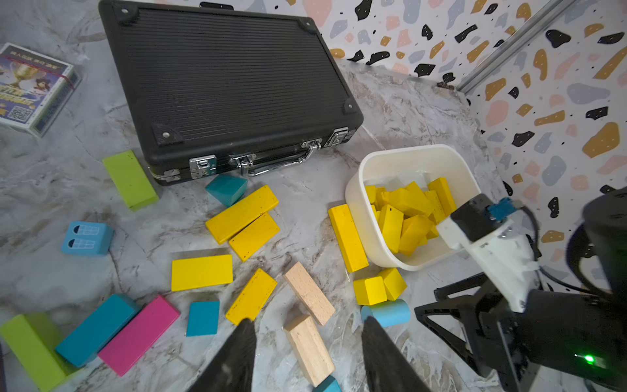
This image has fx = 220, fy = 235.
depth from camera for the point at (x=494, y=28)
Give it in centimeters.
Answer: The point at (x=494, y=28) has a depth from the camera of 51.2 cm.
depth from camera for the point at (x=298, y=89)
Give it in centimeters.
Answer: The point at (x=298, y=89) has a depth from the camera of 31.3 cm.
depth from camera for the point at (x=414, y=185)
Give it in centimeters.
Answer: The point at (x=414, y=185) has a depth from the camera of 38.1 cm.
